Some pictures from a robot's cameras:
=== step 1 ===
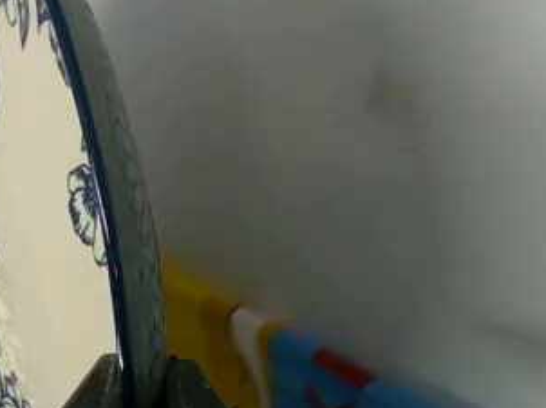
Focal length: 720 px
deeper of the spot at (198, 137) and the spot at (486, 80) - The spot at (198, 137).
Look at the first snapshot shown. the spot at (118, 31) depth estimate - 0.262 m.
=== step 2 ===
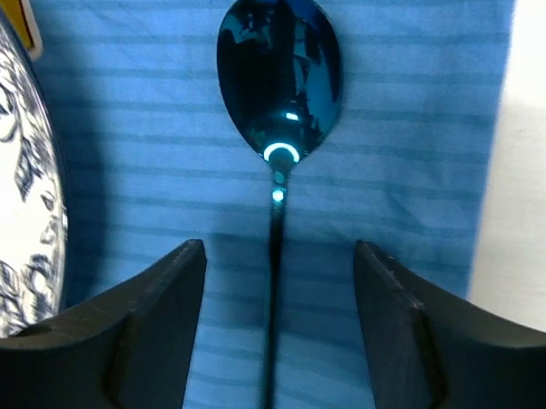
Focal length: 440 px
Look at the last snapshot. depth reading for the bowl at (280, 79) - 0.125 m.
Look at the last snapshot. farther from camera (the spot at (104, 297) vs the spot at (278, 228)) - The spot at (278, 228).
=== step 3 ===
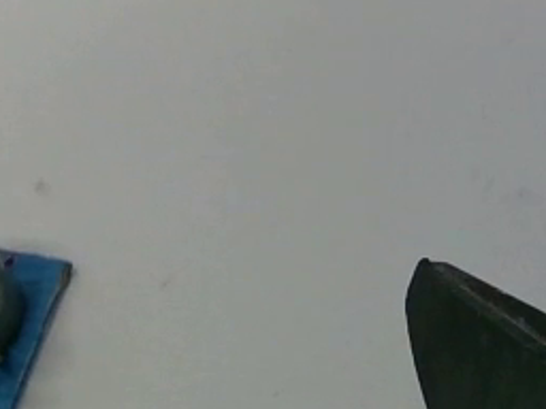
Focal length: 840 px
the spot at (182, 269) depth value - 0.610 m.
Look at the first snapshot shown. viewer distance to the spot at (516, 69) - 0.155 m.
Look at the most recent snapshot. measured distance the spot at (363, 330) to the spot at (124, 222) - 0.202 m.
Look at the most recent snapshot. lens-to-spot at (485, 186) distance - 0.615 m.
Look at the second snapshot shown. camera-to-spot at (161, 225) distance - 0.162 m.
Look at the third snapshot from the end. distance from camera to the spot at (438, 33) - 0.167 m.
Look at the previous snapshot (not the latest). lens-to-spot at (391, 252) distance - 0.143 m.
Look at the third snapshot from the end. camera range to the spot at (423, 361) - 0.176 m.
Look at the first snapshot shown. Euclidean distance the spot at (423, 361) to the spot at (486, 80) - 0.066 m.
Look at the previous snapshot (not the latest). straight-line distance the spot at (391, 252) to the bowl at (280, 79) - 0.065 m.
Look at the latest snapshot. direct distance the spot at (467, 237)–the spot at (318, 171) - 0.119 m.
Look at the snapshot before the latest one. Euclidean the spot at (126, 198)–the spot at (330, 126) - 0.080 m.
